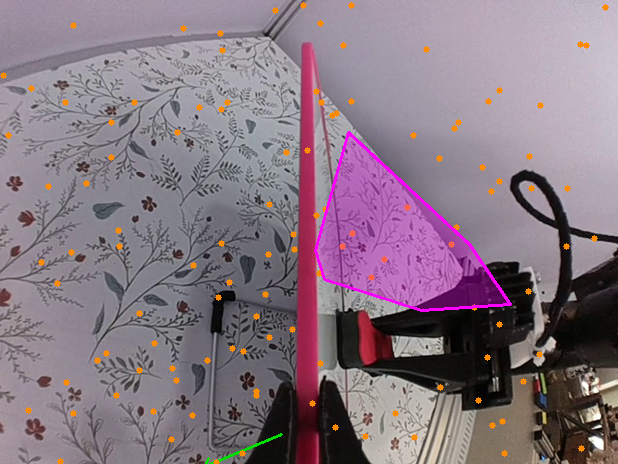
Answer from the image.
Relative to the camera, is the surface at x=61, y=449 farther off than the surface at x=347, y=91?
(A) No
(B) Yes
(A) No
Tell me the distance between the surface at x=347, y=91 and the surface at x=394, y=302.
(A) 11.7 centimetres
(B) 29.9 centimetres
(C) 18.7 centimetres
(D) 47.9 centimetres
(D) 47.9 centimetres
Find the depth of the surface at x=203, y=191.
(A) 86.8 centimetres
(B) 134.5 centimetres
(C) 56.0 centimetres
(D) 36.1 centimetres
(D) 36.1 centimetres
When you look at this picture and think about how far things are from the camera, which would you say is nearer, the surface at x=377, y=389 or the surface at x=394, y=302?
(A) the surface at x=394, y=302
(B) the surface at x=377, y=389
(B) the surface at x=377, y=389
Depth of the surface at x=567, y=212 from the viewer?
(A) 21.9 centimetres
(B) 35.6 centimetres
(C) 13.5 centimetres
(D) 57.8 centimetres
(D) 57.8 centimetres
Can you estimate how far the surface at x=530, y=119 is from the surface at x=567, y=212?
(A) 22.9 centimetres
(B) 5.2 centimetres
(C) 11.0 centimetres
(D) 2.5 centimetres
(A) 22.9 centimetres
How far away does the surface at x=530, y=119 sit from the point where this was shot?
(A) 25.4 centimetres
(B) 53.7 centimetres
(B) 53.7 centimetres
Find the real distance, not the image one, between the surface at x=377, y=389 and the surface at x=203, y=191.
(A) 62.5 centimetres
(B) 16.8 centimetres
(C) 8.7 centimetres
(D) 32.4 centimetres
(D) 32.4 centimetres
